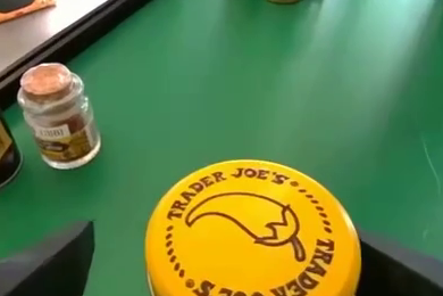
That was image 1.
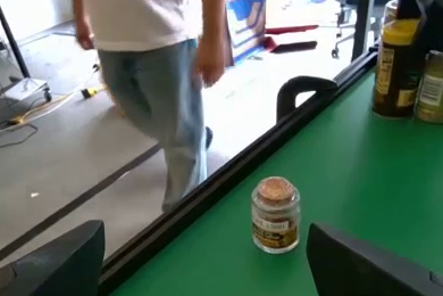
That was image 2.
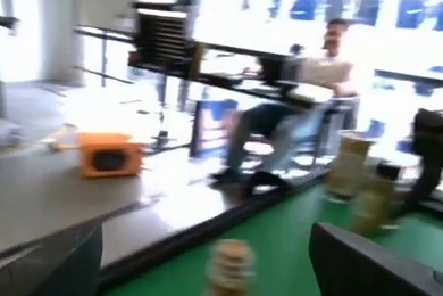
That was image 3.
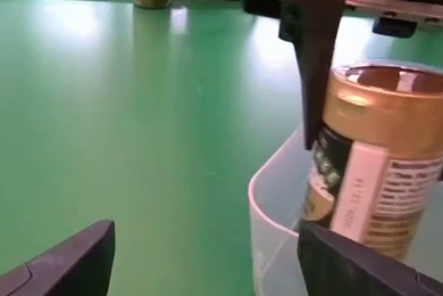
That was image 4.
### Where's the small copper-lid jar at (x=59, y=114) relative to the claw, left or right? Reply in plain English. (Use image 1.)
Left, as far as I can tell.

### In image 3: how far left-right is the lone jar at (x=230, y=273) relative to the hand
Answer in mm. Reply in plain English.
41 millimetres to the right.

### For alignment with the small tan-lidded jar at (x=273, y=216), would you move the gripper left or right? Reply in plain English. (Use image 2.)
Should be right.

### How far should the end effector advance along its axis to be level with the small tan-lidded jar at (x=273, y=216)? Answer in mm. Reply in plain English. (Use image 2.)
175 millimetres more.

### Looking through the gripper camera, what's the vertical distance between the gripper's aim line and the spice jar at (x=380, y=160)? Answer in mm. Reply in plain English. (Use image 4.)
5 millimetres up relative to the gripper axis.

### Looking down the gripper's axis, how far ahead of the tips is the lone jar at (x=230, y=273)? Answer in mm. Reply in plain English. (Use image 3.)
194 millimetres more.

